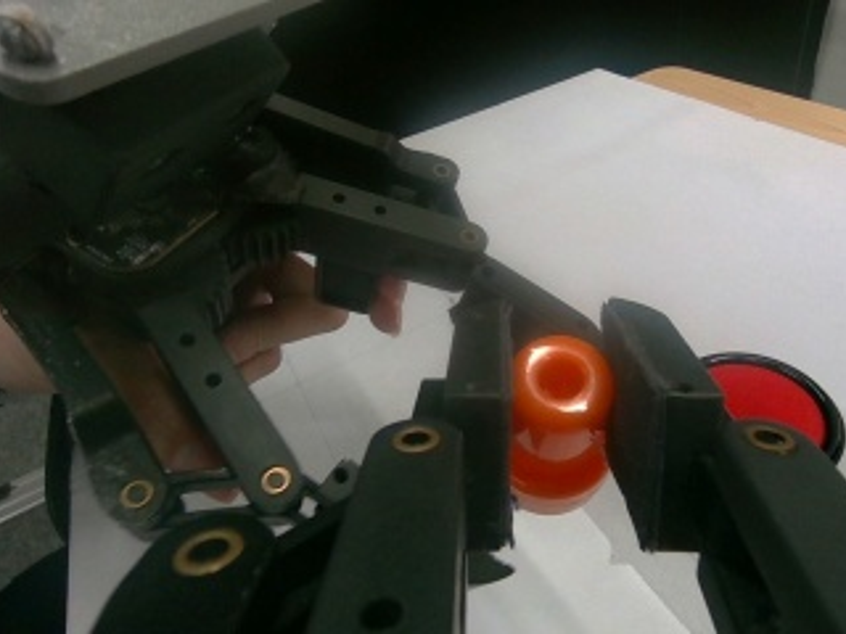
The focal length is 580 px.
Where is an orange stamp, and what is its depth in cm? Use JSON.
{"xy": [556, 421], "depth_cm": 8.9}
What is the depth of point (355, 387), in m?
0.28
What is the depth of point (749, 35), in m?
1.26
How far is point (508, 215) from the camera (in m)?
0.39
